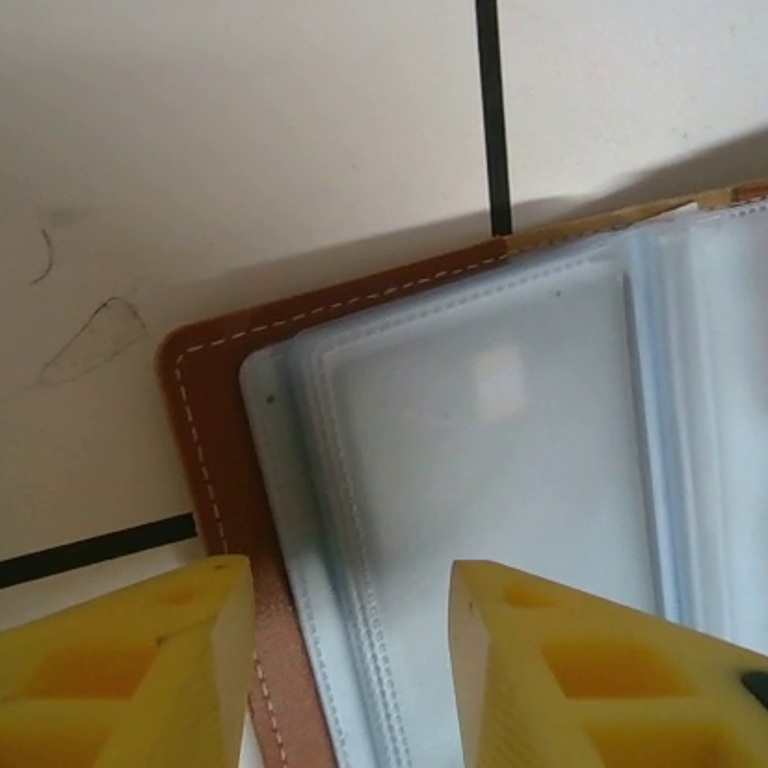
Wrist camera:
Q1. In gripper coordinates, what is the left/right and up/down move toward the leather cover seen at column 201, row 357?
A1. Left: 2.0 cm, up: 2.5 cm.

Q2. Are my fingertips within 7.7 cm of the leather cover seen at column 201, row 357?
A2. Yes.

